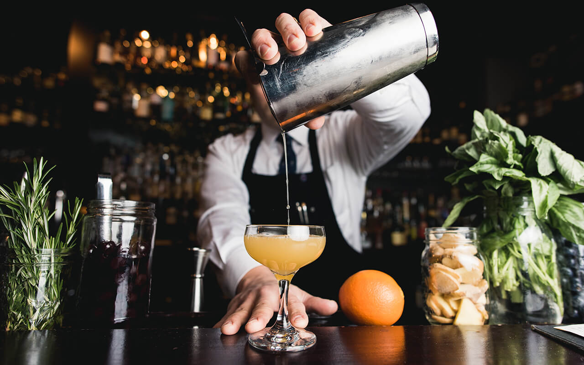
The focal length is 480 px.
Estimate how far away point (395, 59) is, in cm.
56.8
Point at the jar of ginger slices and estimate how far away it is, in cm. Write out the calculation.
Pixel: (454, 277)
Opposite edges: (448, 227), (460, 323)
Apparent span = √((460 - 448)² + (323 - 227)²) = 97 px
True span ≈ 12.0 cm
Distance = focal length × true span / apparent span = 480 × 12.0 / 97 = 59.4 cm
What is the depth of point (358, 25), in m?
0.565
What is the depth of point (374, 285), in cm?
60.3
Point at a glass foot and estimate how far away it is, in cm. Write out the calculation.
Pixel: (282, 340)
Opposite edges: (247, 340), (316, 339)
Apparent span = √((316 - 247)² + (340 - 339)²) = 69 px
True span ≈ 7.0 cm
Distance = focal length × true span / apparent span = 480 × 7.0 / 69 = 48.7 cm
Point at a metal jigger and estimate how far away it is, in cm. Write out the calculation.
Pixel: (198, 278)
Opposite edges: (195, 312), (200, 248)
Apparent span = √((200 - 195)² + (312 - 248)²) = 64 px
True span ≈ 9.5 cm
Distance = focal length × true span / apparent span = 480 × 9.5 / 64 = 71.2 cm
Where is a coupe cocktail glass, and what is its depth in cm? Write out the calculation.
Pixel: (284, 267)
Opposite edges: (282, 351), (285, 225)
Apparent span = √((285 - 282)² + (351 - 225)²) = 126 px
True span ≈ 14.3 cm
Distance = focal length × true span / apparent span = 480 × 14.3 / 126 = 54.5 cm
